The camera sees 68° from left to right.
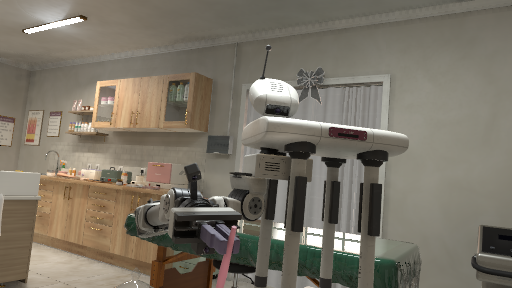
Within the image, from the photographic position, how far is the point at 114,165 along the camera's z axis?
5.126m

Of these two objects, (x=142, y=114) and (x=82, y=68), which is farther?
(x=82, y=68)

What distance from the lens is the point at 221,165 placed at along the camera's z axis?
421.0 cm

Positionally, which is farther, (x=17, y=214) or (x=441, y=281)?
(x=17, y=214)

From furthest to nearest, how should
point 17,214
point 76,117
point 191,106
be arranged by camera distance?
1. point 76,117
2. point 191,106
3. point 17,214

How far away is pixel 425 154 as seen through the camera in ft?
10.321

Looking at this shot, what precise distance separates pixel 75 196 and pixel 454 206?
4.035 m

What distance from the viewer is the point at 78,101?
5460 millimetres

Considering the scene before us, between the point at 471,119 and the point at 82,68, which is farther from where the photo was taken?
the point at 82,68

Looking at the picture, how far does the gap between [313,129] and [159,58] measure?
4.165 meters

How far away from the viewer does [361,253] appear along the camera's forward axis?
4.088 ft

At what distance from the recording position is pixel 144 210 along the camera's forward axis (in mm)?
914

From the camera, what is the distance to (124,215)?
407.4cm

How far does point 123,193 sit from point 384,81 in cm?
289.6

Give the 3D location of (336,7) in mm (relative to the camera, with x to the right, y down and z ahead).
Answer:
(719, -1218, 3397)

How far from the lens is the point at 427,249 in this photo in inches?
120.13

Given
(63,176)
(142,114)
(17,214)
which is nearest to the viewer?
(17,214)

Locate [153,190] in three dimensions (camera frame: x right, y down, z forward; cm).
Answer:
(-103.5, 46.9, 384.2)

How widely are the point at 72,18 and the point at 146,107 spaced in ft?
4.028

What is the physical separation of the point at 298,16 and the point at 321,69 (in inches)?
21.74

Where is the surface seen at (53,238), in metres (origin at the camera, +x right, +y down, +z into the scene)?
(-2.544, 1.187, 4.781)

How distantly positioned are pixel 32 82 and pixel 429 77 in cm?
622.4

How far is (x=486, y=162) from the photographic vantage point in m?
2.916
